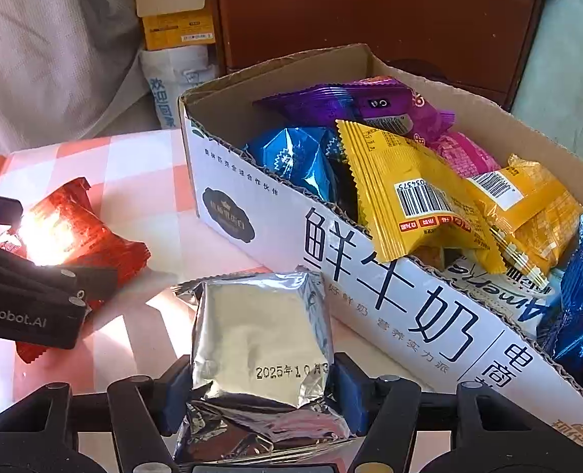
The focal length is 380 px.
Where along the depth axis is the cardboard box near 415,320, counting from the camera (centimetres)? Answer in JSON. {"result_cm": 14.3}
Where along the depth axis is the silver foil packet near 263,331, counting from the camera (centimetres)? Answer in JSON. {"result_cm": 12.6}
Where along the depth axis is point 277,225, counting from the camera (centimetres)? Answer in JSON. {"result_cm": 17.6}
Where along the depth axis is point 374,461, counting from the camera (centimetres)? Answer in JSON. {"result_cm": 5.8}
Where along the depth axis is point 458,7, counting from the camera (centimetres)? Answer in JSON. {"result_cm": 39.9}
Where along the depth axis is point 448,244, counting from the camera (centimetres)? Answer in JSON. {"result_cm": 15.2}
